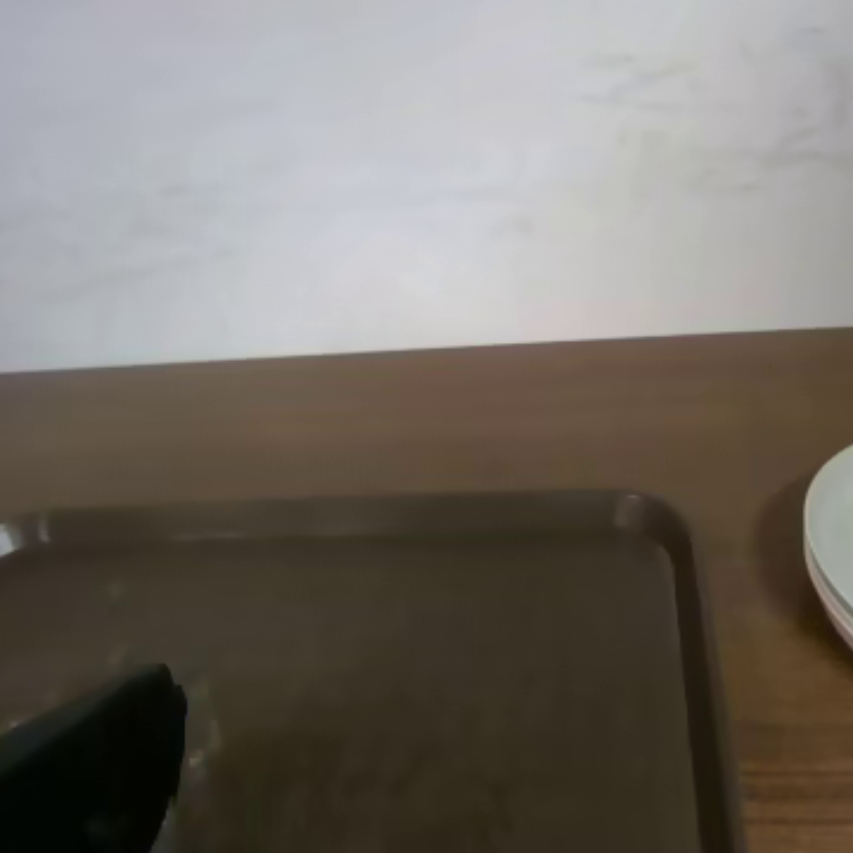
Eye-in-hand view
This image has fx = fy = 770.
Operator question: is the brown tray near [437, 652] on the right of the gripper? (Y/N)
Answer: N.
What's the forward offset of the brown tray near [437, 652] from the fingertips along the tool axis?
Answer: 194 mm.
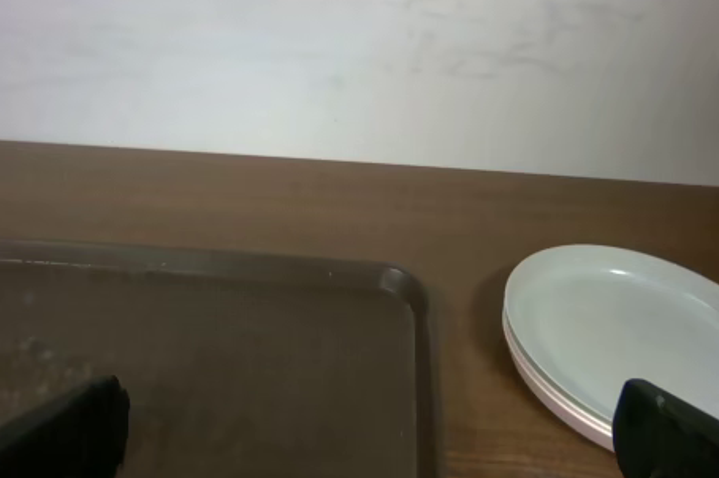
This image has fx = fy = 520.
Operator question: is the brown tray near [268, 352] on the right of the gripper? (Y/N)
Answer: N.
What's the forward offset of the brown tray near [268, 352] from the fingertips along the tool axis?
Answer: 201 mm.
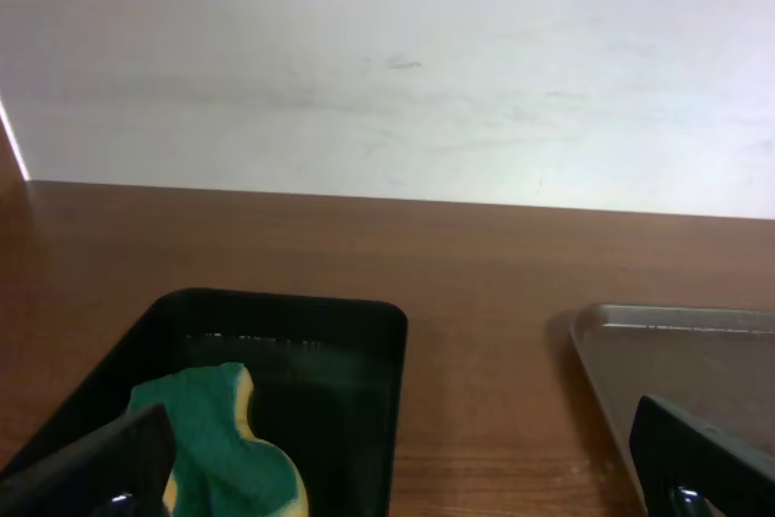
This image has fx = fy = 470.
Operator question: is the brown tray near [757, 368] on the right of the gripper? (Y/N)
Answer: Y.
What's the forward offset of the green sponge near [234, 478] from the fingertips along the tool axis?
Answer: 89 mm.
